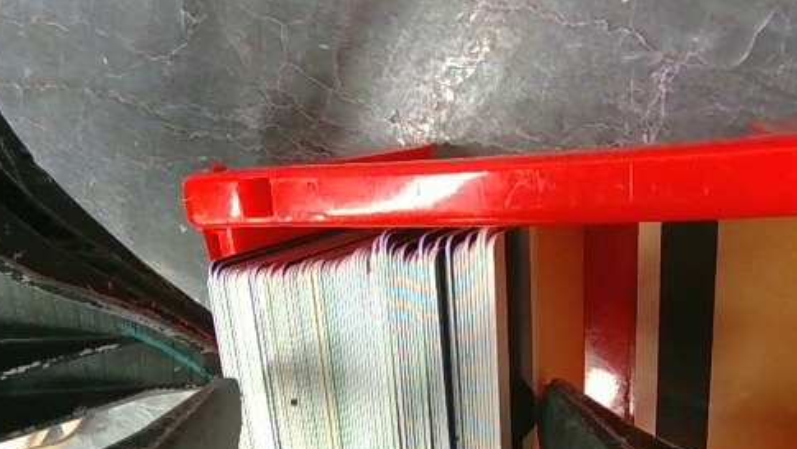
> how far ahead of the gripper tips is the orange-brown card along its axis
A. 1.2 cm
B. 2.6 cm
A
> Is it the red tray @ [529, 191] or the credit cards that's closer to the gripper fingers?
A. the red tray
B. the credit cards
B
> Is the gripper to the left of the orange-brown card in the image?
A. Yes
B. No
A
